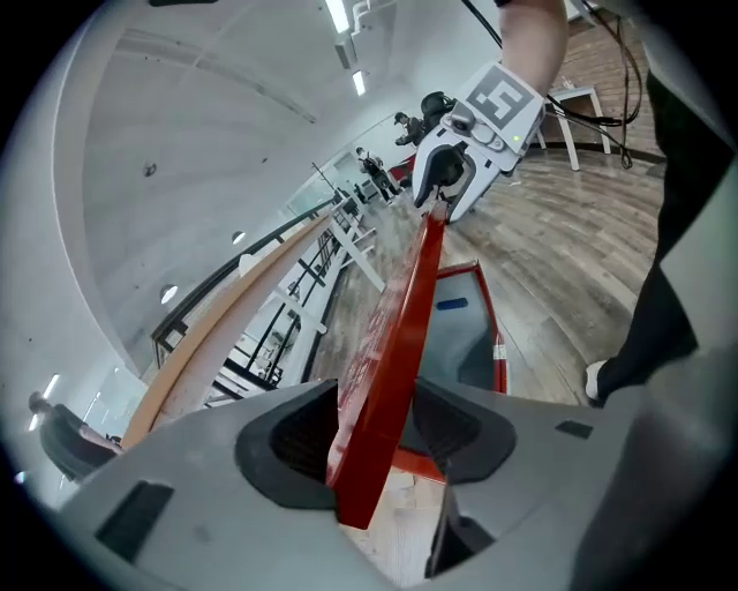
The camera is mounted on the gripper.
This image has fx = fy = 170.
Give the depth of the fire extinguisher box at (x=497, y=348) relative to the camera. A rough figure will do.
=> That's 0.35 metres.
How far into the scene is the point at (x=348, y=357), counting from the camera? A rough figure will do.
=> I'd say 1.16 metres.
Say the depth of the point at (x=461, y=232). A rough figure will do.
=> I'd say 1.38 metres.
